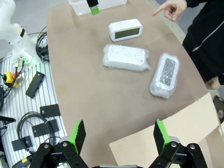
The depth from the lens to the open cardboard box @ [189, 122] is 29.5cm.
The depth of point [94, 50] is 51.4cm.
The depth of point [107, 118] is 42.4cm.
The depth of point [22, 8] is 203.2cm.
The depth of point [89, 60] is 49.8cm.
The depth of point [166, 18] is 175.9cm.
